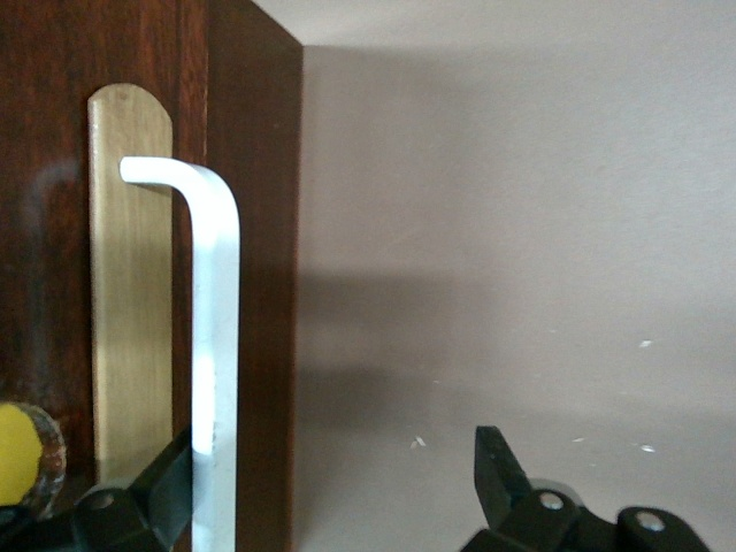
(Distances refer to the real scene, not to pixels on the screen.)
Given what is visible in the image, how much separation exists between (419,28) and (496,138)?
0.077 meters

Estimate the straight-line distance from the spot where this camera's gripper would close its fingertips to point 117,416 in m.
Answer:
0.077

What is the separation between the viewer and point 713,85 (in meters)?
0.206

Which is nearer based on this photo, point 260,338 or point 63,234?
point 63,234

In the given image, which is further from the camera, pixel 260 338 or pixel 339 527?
pixel 339 527

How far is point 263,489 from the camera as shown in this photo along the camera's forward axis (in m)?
0.253

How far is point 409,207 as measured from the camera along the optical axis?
258 millimetres

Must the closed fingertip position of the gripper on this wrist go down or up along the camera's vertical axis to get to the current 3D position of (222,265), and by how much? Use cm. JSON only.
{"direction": "up", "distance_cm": 6.7}

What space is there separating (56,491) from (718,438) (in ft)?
0.913

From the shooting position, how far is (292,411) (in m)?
0.295

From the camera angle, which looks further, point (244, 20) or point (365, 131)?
point (365, 131)

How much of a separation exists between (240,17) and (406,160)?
10.9 cm

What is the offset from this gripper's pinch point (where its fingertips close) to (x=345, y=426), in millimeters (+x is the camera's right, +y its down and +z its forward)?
(-6, 31, 121)

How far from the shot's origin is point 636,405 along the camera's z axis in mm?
228

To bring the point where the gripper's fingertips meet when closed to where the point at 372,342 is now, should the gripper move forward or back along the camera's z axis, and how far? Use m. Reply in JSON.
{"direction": "forward", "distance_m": 0.109}

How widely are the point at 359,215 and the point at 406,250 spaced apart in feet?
0.118

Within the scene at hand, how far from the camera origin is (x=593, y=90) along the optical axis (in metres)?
0.222

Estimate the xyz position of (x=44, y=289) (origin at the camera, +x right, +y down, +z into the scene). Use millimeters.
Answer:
(-94, 2, 127)

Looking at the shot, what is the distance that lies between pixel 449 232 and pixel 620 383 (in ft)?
0.392

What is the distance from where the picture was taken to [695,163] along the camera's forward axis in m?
0.211

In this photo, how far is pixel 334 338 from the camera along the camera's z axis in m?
0.282

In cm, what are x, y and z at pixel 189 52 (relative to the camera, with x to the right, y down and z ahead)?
(-6.7, -8.4, 16.3)

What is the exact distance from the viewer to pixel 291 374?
11.49 inches

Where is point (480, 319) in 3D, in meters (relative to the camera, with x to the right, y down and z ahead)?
(0.061, 0.021, 0.251)

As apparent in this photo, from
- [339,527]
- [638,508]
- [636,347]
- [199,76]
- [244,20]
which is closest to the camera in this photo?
[638,508]

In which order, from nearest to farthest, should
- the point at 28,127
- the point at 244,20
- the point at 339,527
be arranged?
the point at 28,127 < the point at 244,20 < the point at 339,527
